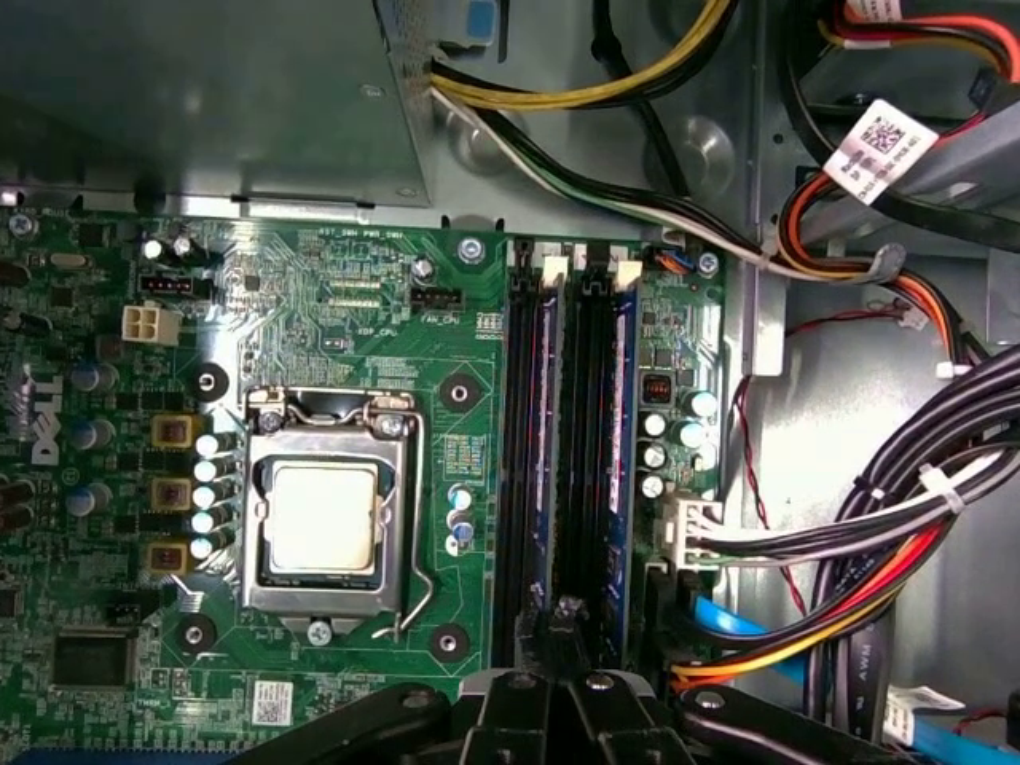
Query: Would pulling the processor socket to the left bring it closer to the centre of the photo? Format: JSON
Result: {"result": "no"}
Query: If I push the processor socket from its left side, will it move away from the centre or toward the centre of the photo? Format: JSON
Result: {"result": "toward the centre"}
